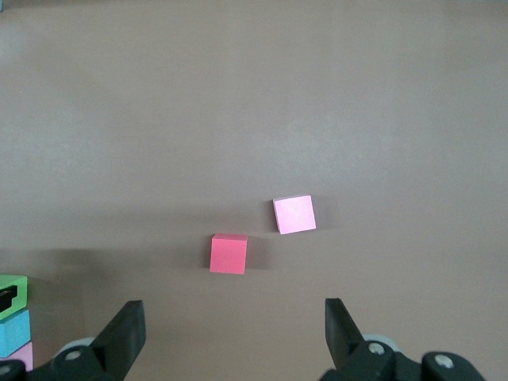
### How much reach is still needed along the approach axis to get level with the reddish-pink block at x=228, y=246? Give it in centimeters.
About 36.2 cm.

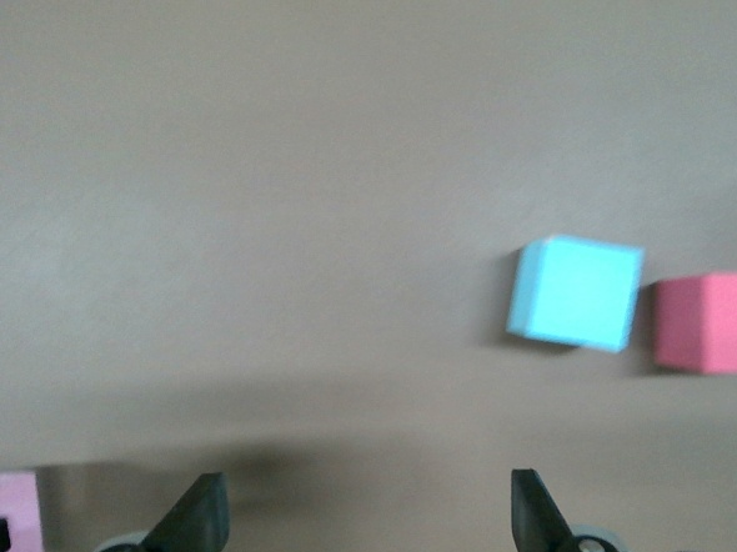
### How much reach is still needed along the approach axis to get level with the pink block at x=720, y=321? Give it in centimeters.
About 12.5 cm.

